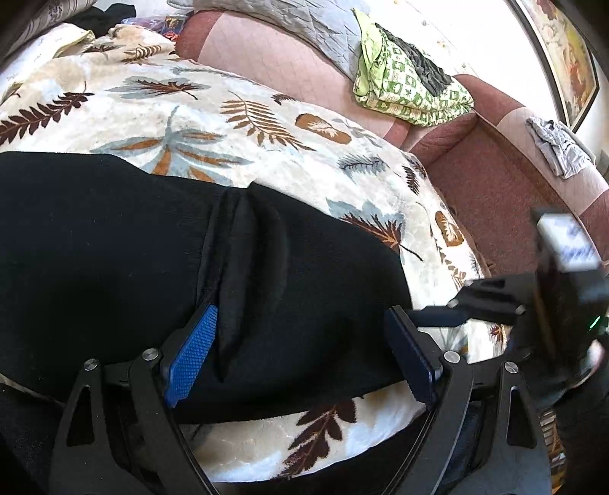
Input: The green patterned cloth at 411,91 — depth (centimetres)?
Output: 50.6 cm
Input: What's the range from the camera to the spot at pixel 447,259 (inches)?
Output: 14.3 in
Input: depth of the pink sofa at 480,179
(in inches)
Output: 23.6 in
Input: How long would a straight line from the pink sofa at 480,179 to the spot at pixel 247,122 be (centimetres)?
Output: 75.4 cm
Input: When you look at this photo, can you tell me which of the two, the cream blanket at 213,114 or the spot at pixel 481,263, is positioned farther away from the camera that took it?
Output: The spot at pixel 481,263
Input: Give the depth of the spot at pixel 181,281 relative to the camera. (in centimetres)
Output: 11.1 cm
